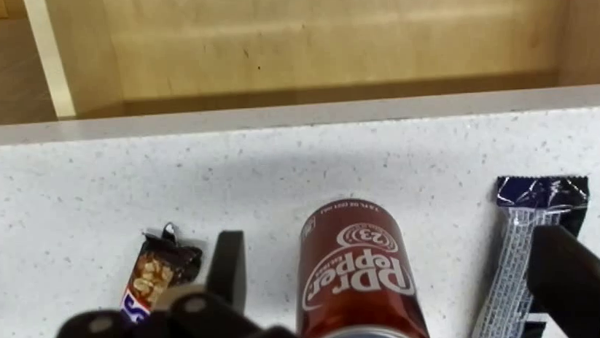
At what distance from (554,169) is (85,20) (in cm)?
30.8

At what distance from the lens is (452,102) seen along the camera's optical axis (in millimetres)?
291

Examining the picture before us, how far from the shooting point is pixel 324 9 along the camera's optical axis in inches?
15.69

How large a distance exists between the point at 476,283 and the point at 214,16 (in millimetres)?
262

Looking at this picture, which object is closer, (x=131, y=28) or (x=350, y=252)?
(x=350, y=252)

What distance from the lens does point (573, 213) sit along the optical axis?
0.285m

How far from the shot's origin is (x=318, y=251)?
0.864 feet

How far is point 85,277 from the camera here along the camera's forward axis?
31.8 cm

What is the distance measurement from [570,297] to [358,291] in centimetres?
10.1

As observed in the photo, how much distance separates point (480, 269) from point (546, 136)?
0.083 metres

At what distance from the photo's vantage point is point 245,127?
28.0 centimetres

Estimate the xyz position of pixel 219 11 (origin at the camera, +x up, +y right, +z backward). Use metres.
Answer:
(0.117, -0.060, -0.402)

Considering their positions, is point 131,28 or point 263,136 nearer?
point 263,136

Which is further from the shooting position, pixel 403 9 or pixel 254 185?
pixel 403 9

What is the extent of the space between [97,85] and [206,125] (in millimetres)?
136

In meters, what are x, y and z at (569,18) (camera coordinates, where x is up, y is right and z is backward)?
(0.108, 0.193, -0.395)

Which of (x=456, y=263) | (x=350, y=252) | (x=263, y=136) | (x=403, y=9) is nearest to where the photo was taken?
(x=350, y=252)

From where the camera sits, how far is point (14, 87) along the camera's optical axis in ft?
1.678

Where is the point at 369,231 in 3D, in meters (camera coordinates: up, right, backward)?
(-0.032, 0.035, -0.268)

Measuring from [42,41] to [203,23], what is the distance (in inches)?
4.75

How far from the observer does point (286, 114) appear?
29.2 cm

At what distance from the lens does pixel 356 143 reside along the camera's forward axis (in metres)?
0.279

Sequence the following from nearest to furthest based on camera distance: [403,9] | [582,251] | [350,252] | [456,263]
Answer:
1. [582,251]
2. [350,252]
3. [456,263]
4. [403,9]
